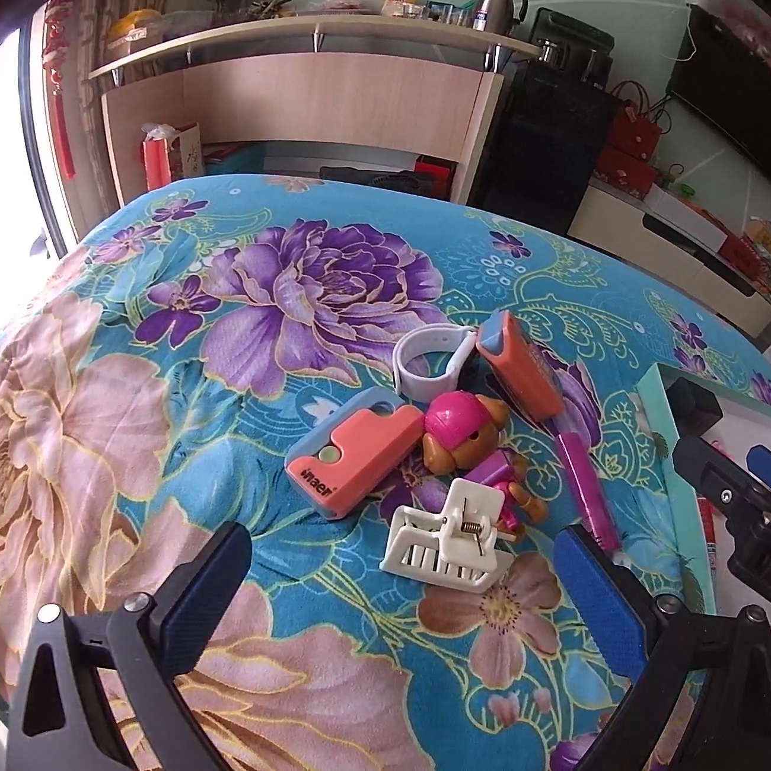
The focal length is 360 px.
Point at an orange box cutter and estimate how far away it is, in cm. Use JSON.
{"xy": [349, 454], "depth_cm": 16.7}
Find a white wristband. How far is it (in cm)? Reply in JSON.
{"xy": [430, 338], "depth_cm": 23.0}
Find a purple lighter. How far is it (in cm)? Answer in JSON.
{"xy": [582, 477], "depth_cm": 19.6}
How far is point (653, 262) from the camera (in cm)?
111.8
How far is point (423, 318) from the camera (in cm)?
25.6
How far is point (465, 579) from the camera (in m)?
0.150
